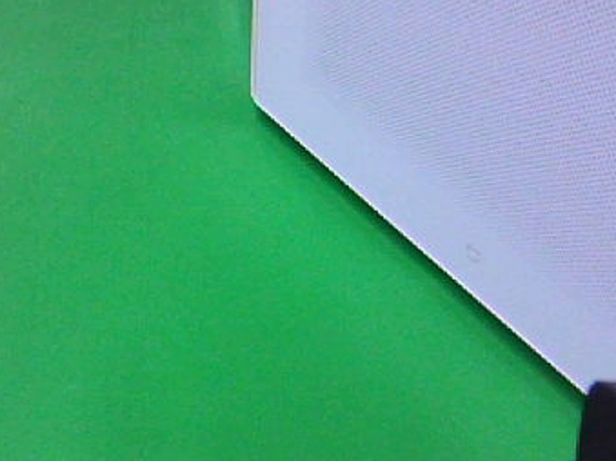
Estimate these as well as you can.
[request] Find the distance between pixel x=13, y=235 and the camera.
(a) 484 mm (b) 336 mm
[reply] a
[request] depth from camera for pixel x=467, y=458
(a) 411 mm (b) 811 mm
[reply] a
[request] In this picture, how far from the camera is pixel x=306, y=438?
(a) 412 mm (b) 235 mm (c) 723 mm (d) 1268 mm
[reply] a
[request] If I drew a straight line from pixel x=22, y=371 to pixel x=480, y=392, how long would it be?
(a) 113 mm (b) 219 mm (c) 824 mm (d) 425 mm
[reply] b
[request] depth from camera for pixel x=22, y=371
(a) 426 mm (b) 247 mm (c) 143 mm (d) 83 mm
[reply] a
